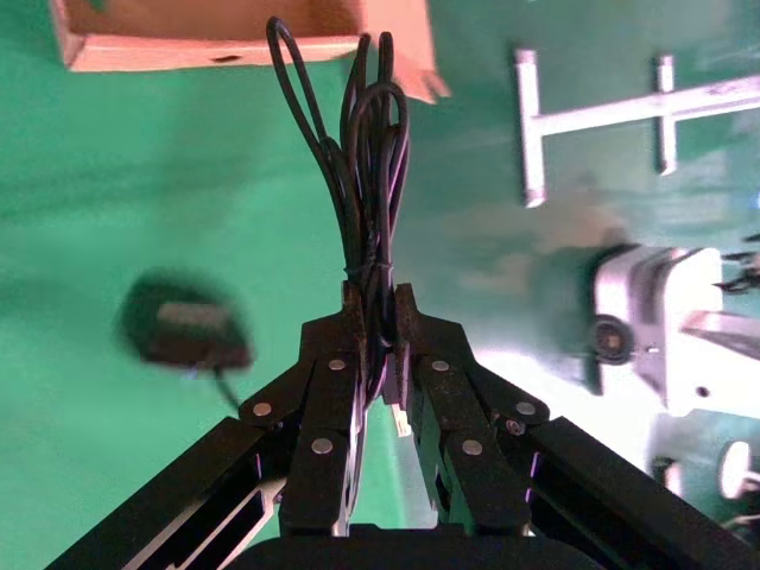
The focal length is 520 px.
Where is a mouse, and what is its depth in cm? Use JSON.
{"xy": [184, 336], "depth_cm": 34.6}
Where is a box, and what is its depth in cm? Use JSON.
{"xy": [191, 48], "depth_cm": 28.1}
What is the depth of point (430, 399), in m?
0.101
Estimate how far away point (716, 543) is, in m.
0.072
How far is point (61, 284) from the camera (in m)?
0.301
